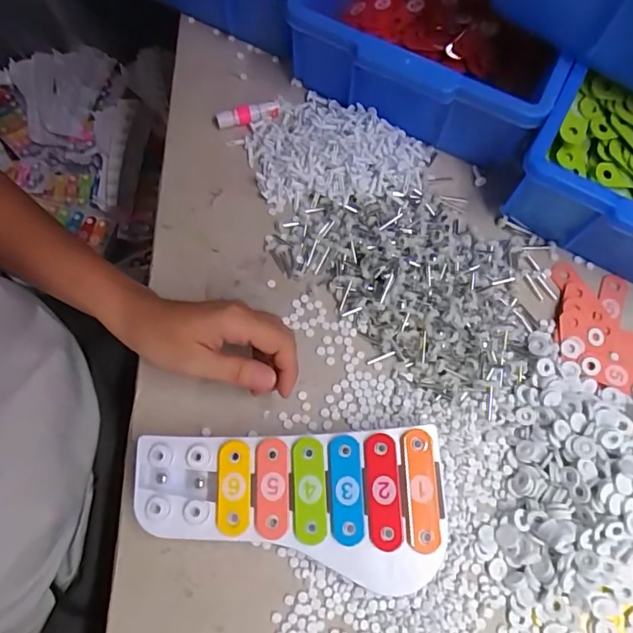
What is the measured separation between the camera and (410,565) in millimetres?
346

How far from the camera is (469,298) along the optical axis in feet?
1.383

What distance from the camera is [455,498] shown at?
389 millimetres

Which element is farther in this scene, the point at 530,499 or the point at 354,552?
the point at 530,499

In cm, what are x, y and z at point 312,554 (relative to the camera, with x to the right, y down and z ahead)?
(-0.3, 17.1, 34.6)

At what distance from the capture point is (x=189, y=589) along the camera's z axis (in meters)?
0.365

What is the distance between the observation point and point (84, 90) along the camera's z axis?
0.929 meters

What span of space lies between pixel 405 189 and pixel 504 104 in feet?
0.366

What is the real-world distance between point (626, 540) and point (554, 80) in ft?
1.193

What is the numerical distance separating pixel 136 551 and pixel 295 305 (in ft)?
0.772

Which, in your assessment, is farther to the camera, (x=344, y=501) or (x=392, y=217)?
(x=392, y=217)

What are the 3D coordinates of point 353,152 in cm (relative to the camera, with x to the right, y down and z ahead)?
(3.4, -15.3, 44.9)

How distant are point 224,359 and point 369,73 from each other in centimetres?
27.6

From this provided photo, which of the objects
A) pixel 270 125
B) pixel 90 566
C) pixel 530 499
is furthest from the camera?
pixel 270 125

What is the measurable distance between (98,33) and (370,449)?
0.991m

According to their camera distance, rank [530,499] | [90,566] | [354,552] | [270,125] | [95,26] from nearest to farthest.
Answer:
[354,552], [530,499], [90,566], [270,125], [95,26]

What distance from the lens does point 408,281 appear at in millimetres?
427

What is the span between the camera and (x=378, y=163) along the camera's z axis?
0.463m

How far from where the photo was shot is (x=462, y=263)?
0.437 meters

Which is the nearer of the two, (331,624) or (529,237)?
(331,624)

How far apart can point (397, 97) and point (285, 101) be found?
0.126 metres

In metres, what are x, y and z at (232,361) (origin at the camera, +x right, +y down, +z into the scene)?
(-0.062, 0.033, 0.359)

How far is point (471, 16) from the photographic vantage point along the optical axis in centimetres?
51.3
